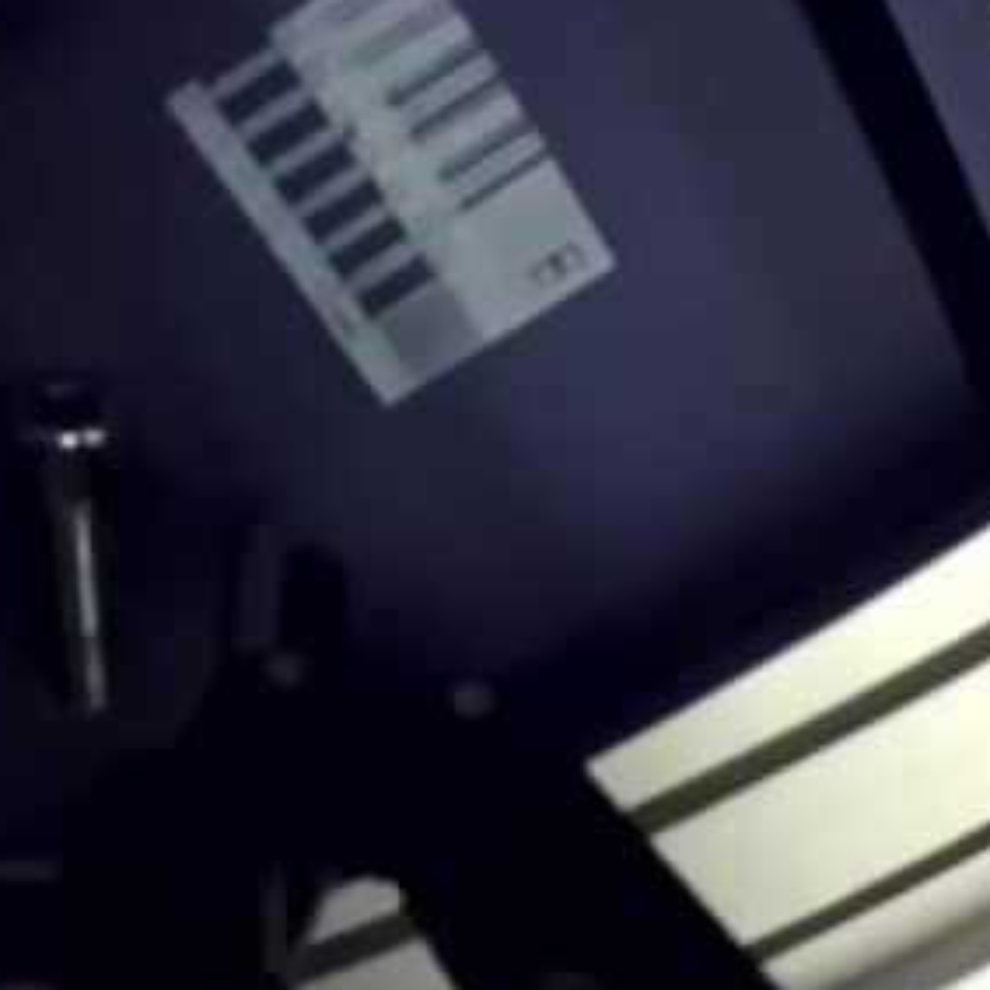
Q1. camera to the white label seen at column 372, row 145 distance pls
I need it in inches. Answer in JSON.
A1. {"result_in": 6.4}

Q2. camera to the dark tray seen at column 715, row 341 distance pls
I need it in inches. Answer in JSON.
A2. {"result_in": 6.9}

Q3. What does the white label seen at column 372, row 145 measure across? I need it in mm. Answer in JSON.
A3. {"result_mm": 35}

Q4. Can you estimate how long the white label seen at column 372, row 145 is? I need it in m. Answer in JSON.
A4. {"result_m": 0.050}

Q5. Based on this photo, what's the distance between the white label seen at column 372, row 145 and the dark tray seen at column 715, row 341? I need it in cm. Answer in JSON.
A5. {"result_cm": 5.4}

